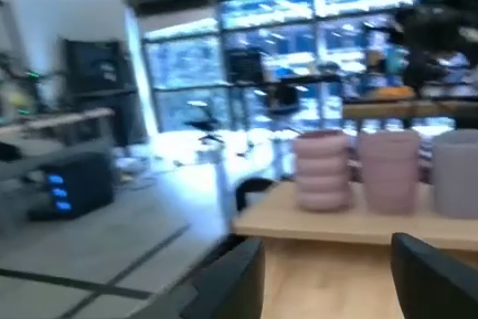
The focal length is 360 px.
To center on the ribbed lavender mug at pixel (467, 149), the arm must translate right.
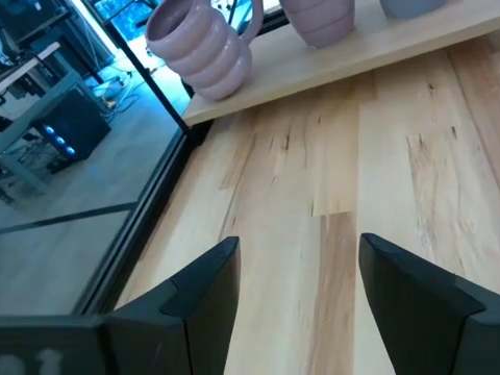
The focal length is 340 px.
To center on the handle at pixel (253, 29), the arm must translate left.
